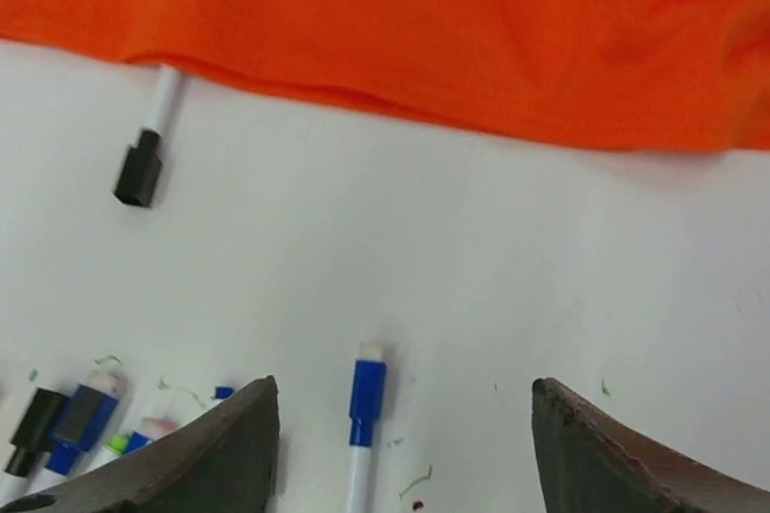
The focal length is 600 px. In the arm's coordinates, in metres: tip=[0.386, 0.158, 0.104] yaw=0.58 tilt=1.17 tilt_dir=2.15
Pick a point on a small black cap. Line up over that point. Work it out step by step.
Small black cap: at (144, 163)
Going straight down, the gripper lands at: (402, 431)
Gap right in the picture ≈ -0.110 m
Gap up in the picture ≈ 0.111 m
Picture right, in the arm's axes = (cos(yaw), sin(yaw)) = (cos(0.58), sin(0.58)) = (0.836, 0.548)
Picture up, in the arm's axes = (-sin(yaw), cos(yaw)) = (-0.548, 0.836)
Move = gap right · picture right + gap up · picture up = -0.110 · (0.836, 0.548) + 0.111 · (-0.548, 0.836) = (-0.153, 0.033) m
Goal = tip + move = (0.386, 0.158) + (-0.153, 0.033) = (0.233, 0.191) m
Distance to move = √((-0.153)² + 0.033²) = 0.157 m
Already lined up (within 0.02 m)? 0.157 ≥ 0.02, so no
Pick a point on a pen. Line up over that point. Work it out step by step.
Pen: at (370, 365)
Going straight down, the gripper lands at: (402, 431)
Gap right in the picture ≈ -0.013 m
Gap up in the picture ≈ 0.024 m
Picture right, in the arm's axes = (cos(yaw), sin(yaw)) = (cos(0.58), sin(0.58)) = (0.836, 0.548)
Picture up, in the arm's axes = (-sin(yaw), cos(yaw)) = (-0.548, 0.836)
Move = gap right · picture right + gap up · picture up = -0.013 · (0.836, 0.548) + 0.024 · (-0.548, 0.836) = (-0.024, 0.013) m
Goal = tip + move = (0.386, 0.158) + (-0.024, 0.013) = (0.362, 0.171) m
Distance to move = √((-0.024)² + 0.013²) = 0.027 m
Already lined up (within 0.02 m)? 0.027 ≥ 0.02, so no
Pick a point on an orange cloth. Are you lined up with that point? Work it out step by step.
Orange cloth: at (689, 69)
Going straight down, the gripper lands at: (402, 431)
Gap right in the picture ≈ 0.120 m
Gap up in the picture ≈ 0.149 m
Picture right, in the arm's axes = (cos(yaw), sin(yaw)) = (cos(0.58), sin(0.58)) = (0.836, 0.548)
Picture up, in the arm's axes = (-sin(yaw), cos(yaw)) = (-0.548, 0.836)
Move = gap right · picture right + gap up · picture up = 0.120 · (0.836, 0.548) + 0.149 · (-0.548, 0.836) = (0.019, 0.190) m
Goal = tip + move = (0.386, 0.158) + (0.019, 0.190) = (0.405, 0.348) m
Distance to move = √(0.019² + 0.190²) = 0.191 m
Lined up (within 0.02 m)? 0.191 ≥ 0.02, so no
